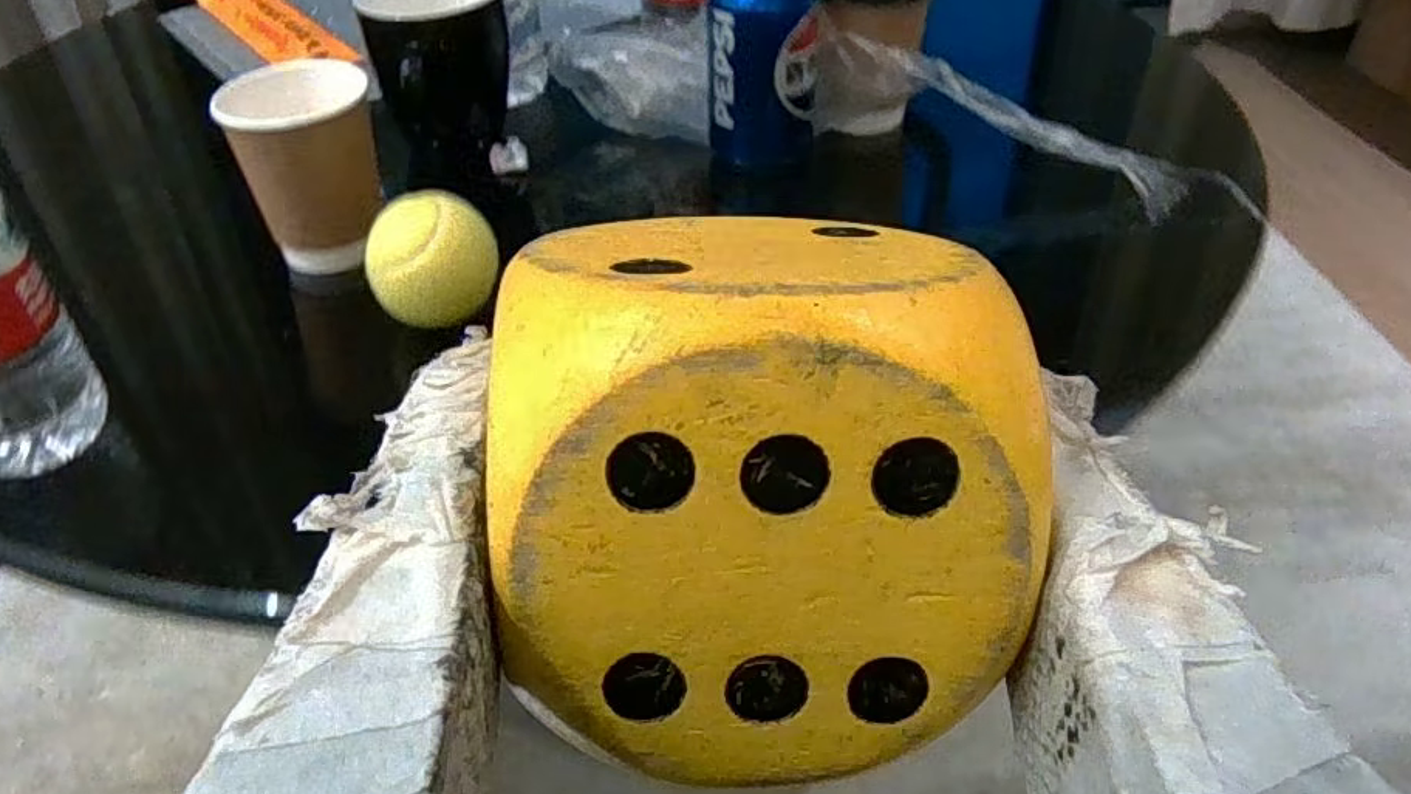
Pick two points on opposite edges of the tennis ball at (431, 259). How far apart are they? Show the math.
Real size ~ 6.6 cm
Opposite edges: (431, 191), (431, 327)
Size in pixels = 327 - 191 = 136 px
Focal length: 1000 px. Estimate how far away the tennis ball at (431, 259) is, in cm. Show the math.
Distance from the camera = focal length * real size / size in pixels = 1000 * 6.6 / 136 = 48.5 cm
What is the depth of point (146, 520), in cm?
42.3
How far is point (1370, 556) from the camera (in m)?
0.916
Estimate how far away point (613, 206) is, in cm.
59.9
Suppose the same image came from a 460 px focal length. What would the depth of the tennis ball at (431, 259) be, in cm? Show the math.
Distance from the camera = focal length * real size / size in pixels = 460 * 6.6 / 136 = 22.3 cm
